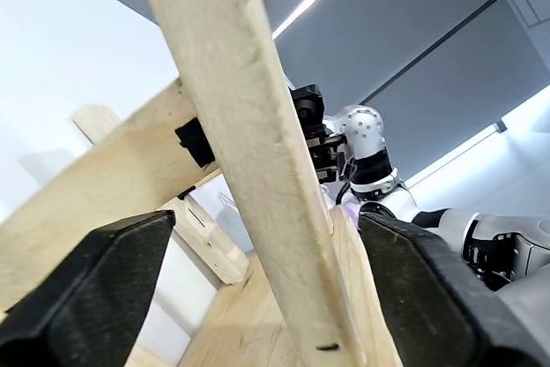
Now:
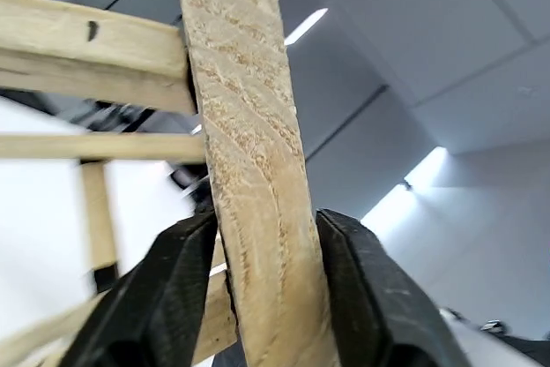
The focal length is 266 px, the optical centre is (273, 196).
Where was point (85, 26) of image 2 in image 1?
moved
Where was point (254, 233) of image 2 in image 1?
moved
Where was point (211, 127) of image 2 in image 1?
moved
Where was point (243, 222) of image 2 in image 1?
moved
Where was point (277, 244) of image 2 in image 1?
moved
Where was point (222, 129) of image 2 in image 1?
moved
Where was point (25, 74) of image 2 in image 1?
moved
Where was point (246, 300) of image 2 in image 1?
moved
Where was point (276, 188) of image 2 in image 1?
moved
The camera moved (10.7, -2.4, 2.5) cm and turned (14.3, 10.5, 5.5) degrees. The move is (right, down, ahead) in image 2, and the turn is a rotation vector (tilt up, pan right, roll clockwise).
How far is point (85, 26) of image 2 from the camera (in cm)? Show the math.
Match in image 1: it moved, so can't triangulate
Estimated depth ≈ 8.4 cm
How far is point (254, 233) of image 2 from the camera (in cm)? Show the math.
Match in image 1: it moved, so can't triangulate
Estimated depth ≈ 7.9 cm
